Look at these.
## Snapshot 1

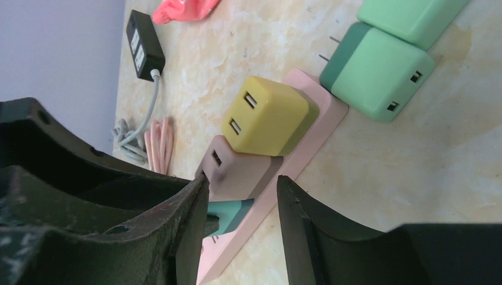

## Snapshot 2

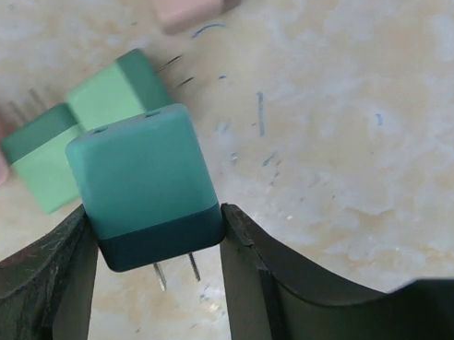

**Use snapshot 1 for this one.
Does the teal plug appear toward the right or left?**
right

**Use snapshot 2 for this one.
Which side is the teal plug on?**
left

